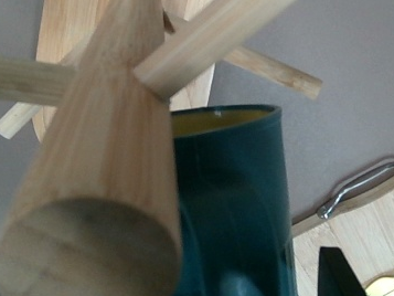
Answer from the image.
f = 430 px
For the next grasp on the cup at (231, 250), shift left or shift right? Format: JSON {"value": "right"}
